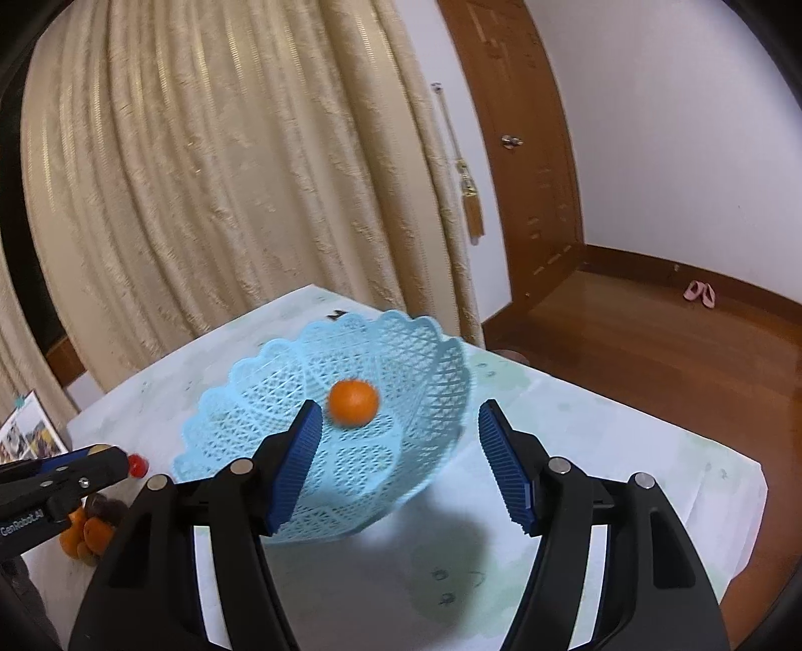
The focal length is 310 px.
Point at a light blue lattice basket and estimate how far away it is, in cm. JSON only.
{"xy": [366, 471], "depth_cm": 18.7}
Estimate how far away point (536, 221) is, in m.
1.51
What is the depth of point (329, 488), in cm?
18.0
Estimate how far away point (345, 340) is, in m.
0.28
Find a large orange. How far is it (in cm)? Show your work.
Pixel: (352, 398)
Opposite edges: (328, 403), (379, 403)
Size in the image = 379 − 328 = 51 px
True size ≈ 3.7 cm
Depth = focal length × true size ÷ size in the image = 310 × 3.7 ÷ 51 = 22.5 cm
